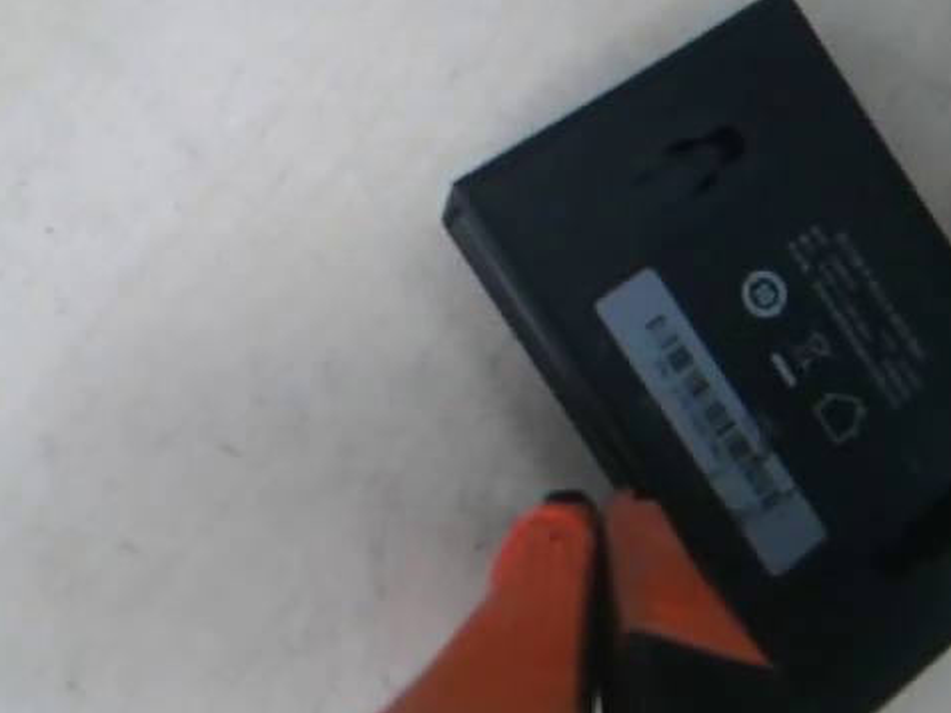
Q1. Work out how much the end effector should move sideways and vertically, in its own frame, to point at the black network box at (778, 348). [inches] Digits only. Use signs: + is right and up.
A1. (0.8, 1.0)

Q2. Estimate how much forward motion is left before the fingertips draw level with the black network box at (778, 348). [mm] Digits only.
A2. 8

